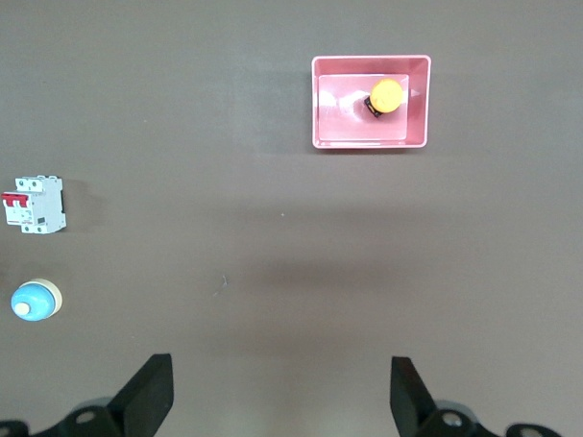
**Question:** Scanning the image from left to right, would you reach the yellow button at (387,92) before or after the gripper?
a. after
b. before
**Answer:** a. after

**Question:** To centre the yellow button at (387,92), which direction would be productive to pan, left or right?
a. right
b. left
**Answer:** a. right

